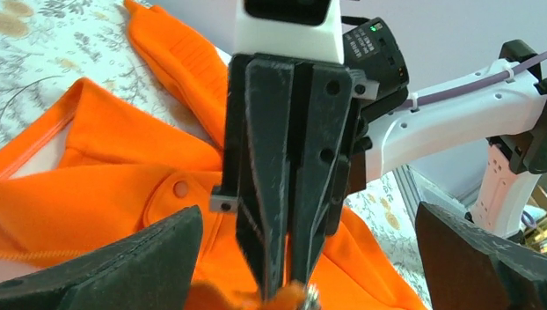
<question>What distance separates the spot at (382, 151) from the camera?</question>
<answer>roughly 326 mm</answer>
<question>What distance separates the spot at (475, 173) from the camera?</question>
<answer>roughly 923 mm</answer>
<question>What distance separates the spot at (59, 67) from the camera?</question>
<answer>roughly 434 mm</answer>
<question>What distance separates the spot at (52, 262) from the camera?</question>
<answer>roughly 247 mm</answer>
